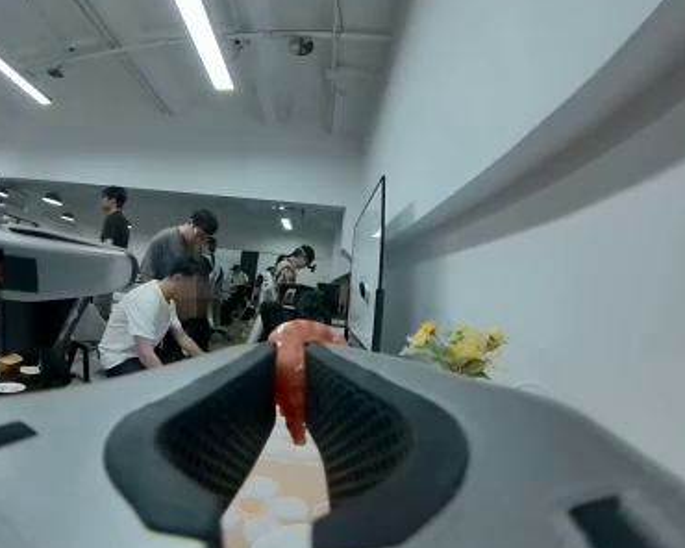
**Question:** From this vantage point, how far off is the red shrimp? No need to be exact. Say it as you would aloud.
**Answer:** Eleven centimetres

